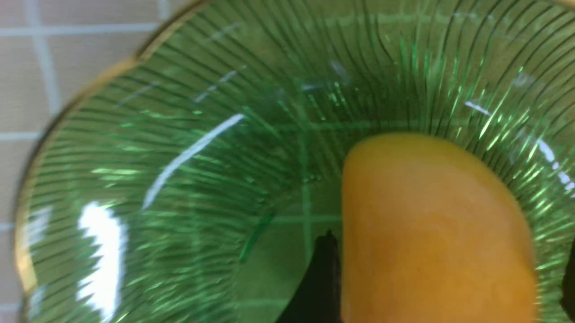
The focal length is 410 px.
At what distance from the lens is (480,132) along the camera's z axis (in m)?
0.147

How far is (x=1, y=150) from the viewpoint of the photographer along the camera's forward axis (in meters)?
0.168

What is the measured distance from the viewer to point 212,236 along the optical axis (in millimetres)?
175

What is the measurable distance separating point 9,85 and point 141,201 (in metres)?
0.068

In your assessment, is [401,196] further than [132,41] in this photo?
No

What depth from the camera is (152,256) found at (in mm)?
174

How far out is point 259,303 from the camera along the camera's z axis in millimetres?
183

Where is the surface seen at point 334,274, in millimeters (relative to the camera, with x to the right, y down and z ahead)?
(9, 24, 93)

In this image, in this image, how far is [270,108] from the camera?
0.521 ft

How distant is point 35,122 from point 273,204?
0.101m

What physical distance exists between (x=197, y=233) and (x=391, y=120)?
0.093 metres

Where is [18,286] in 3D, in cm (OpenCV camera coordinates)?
(-12.5, 5.3, 18.4)

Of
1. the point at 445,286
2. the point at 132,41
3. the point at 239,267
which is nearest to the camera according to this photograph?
the point at 445,286

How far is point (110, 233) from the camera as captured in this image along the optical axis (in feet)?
0.567

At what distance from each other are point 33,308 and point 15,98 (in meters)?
0.092

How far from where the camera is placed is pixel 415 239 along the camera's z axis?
12.2 centimetres

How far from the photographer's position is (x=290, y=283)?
7.09 inches

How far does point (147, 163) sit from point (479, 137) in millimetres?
129

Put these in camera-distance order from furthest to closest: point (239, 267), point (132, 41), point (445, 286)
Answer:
point (239, 267) > point (132, 41) > point (445, 286)

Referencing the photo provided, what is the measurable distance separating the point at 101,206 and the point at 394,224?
120mm

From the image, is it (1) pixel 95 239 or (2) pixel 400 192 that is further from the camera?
(1) pixel 95 239

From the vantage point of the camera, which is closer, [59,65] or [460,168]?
[460,168]

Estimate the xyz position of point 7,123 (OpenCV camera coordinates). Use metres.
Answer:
(-0.116, -0.018, 0.165)
